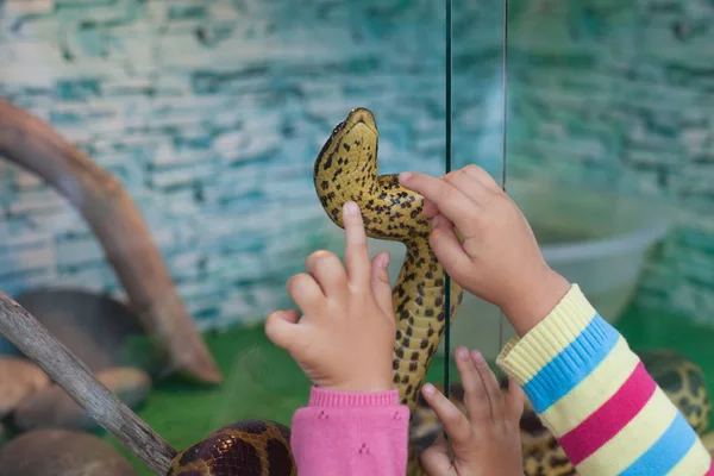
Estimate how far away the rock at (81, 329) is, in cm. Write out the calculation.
Edge pixels: (15, 297), (146, 361)
Real span ≈ 21.4 cm
Apparent span = √((146 - 15)² + (361 - 297)²) = 146 px
Focal length ≈ 750 px
Depth = focal length × real span / apparent span = 750 × 21.4 / 146 = 109.9 cm
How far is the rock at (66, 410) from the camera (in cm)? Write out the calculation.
Edge pixels: (13, 424), (151, 381)
Real span ≈ 18.8 cm
Apparent span = √((151 - 13)² + (424 - 381)²) = 145 px
Depth = focal length × real span / apparent span = 750 × 18.8 / 145 = 97.2 cm
